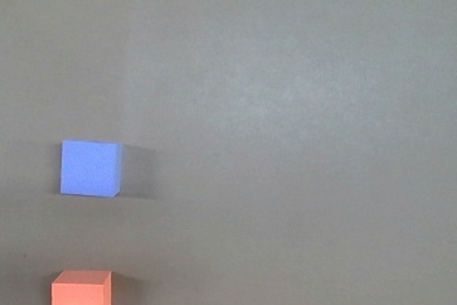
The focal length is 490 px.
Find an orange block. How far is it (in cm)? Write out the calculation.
Location: (81, 291)
Opposite edges: (52, 301), (110, 301)
Size in pixels = 110 - 52 = 58 px
Real size ≈ 6.9 cm
Distance from the camera = focal length × real size / size in pixels = 490 × 6.9 / 58 = 58.3 cm
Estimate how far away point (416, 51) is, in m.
0.583
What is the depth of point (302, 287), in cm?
63.9
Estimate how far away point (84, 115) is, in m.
0.602
